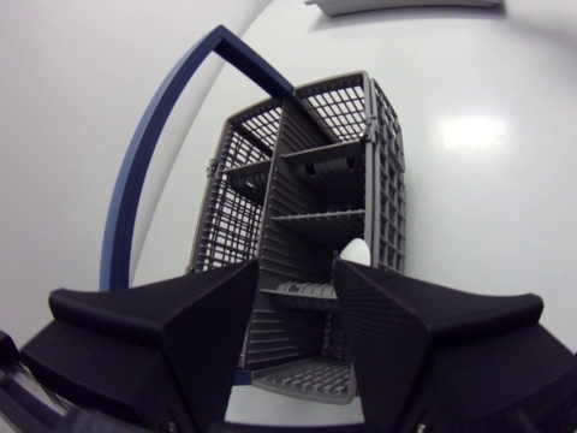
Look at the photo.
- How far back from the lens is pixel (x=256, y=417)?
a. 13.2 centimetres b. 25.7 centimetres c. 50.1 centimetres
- b
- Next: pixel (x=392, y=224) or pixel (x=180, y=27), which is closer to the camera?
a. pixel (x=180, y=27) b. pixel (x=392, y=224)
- b
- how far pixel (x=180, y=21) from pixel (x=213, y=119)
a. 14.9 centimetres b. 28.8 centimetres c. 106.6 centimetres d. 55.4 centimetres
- b
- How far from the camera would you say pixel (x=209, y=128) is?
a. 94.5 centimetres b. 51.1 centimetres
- b
